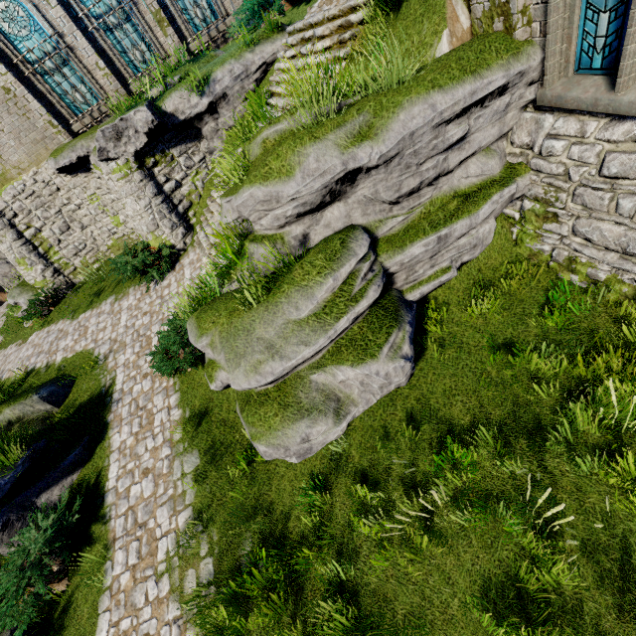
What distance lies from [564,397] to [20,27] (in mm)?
19924

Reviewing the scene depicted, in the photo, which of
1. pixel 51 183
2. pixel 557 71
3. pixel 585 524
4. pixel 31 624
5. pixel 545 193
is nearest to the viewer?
pixel 585 524

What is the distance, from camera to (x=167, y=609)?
5145 millimetres

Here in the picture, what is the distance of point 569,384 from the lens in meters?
4.86

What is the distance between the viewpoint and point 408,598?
4.17m

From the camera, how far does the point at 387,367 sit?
4746 mm

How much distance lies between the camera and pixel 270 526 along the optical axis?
5531 millimetres

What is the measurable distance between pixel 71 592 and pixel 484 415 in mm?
8202

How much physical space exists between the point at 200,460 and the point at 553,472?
19.9 feet

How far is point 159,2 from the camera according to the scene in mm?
12344

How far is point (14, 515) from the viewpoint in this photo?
680 centimetres

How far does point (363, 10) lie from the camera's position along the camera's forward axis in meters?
7.09

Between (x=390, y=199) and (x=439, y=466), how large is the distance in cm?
433

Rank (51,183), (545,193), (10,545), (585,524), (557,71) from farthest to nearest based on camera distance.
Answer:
(51,183) > (10,545) > (545,193) > (557,71) > (585,524)

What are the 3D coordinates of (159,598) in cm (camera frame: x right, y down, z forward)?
(-264, 467, 529)

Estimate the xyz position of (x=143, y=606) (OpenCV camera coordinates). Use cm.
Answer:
(-292, 483, 532)

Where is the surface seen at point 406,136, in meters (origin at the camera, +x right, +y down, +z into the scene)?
(1.29, -2.63, 4.62)

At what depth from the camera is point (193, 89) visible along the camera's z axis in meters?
10.6

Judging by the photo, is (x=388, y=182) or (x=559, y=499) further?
(x=388, y=182)

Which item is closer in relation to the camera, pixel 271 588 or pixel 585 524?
pixel 585 524

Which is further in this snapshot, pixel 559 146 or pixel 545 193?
pixel 545 193

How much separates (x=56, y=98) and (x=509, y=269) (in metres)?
17.7

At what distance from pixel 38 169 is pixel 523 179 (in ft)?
60.2
